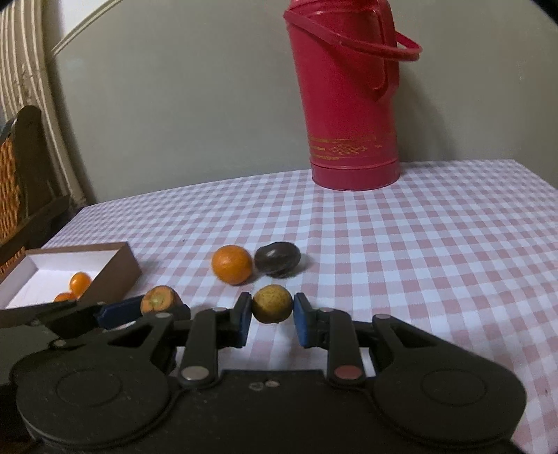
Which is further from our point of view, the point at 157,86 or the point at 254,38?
the point at 157,86

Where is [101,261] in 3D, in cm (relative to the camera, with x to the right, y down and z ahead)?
(-22.6, 3.4, 28.9)

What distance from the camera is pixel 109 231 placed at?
0.430 meters

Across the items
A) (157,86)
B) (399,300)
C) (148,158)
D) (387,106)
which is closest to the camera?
(399,300)

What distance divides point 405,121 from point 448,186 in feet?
0.557

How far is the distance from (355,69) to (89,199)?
82.0cm

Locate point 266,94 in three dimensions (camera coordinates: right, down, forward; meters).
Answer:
(-0.011, -0.271, 0.445)

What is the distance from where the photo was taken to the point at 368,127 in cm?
31.6

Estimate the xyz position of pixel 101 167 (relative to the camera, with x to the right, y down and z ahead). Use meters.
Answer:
(-0.493, -0.197, 0.612)

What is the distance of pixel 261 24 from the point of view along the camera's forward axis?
0.369 m

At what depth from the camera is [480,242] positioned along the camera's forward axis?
21.0 centimetres

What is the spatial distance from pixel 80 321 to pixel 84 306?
12mm

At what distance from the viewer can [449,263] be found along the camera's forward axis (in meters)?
0.200

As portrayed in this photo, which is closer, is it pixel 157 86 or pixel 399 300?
pixel 399 300

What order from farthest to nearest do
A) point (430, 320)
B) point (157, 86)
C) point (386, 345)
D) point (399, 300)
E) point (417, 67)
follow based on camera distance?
point (157, 86)
point (417, 67)
point (399, 300)
point (430, 320)
point (386, 345)

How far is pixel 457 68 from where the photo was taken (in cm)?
32.5

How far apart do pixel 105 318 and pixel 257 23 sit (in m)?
0.516

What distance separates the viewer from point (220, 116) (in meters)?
0.487

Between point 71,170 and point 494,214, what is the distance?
38.82 inches

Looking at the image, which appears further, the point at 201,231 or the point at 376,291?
the point at 201,231

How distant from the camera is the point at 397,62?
24.4cm

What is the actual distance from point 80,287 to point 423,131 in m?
0.613

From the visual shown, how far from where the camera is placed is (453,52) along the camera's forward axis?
1.015ft
